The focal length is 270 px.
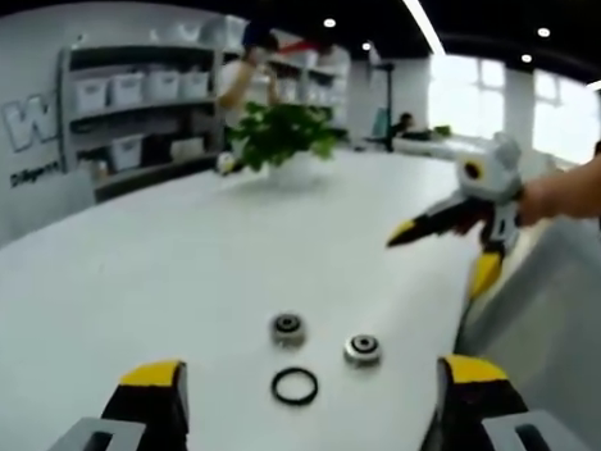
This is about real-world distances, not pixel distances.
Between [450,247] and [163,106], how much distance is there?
2402 mm

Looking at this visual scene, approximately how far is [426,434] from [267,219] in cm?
56.0

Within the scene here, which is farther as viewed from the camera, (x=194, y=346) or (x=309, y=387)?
(x=194, y=346)

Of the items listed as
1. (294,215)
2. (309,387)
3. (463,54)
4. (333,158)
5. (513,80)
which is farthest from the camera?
(463,54)

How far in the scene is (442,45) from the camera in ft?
12.333

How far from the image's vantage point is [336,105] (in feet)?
14.191

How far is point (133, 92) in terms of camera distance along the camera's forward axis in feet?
5.488

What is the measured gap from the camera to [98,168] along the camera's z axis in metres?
1.702

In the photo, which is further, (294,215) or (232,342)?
(294,215)

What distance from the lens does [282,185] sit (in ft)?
2.999

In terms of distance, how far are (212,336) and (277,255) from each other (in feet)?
0.709

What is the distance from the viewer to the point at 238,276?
0.426 m

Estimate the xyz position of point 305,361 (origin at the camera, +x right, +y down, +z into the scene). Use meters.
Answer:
(0.005, 0.145, 0.264)

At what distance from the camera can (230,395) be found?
0.730 feet

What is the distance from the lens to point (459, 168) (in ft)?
0.901

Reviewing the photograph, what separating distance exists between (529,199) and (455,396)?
1.029ft

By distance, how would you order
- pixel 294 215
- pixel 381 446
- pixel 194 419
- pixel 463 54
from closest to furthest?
pixel 381 446, pixel 194 419, pixel 294 215, pixel 463 54

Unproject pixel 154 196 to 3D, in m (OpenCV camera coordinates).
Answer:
(-0.553, -0.113, 0.922)

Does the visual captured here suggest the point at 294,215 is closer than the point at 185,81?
Yes

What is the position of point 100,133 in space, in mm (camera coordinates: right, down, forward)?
(-1827, -855, 1889)

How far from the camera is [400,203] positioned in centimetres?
75.3

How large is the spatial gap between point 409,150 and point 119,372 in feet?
11.653

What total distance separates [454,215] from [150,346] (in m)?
0.415
